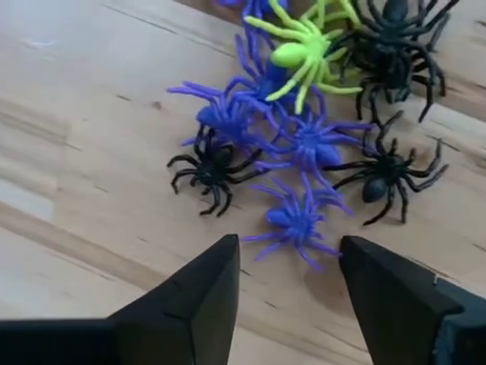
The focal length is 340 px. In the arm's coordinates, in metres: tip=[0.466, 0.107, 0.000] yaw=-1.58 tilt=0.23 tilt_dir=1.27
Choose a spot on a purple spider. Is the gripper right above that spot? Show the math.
Purple spider: at (290, 222)
Spot straight below the gripper: (300, 241)
Gap right in the picture ~ -0.003 m
Gap up in the picture ~ 0.006 m
Picture right, in the arm's axes = (cos(yaw), sin(yaw)) = (cos(-1.58), sin(-1.58)) = (-0.009, -1.000)
Picture up, in the arm's axes = (-sin(yaw), cos(yaw)) = (1.000, -0.009)
Move = gap right * picture right + gap up * picture up = -0.003 * (-0.009, -1.000) + 0.006 * (1.000, -0.009) = (0.006, 0.003) m
New position = tip + move = (0.466, 0.107) + (0.006, 0.003) = (0.472, 0.110) m
Distance to move = sqrt(0.006**2 + 0.003**2) = 0.007 m
Lined up (within 0.02 m)? 0.007 < 0.02, so yes
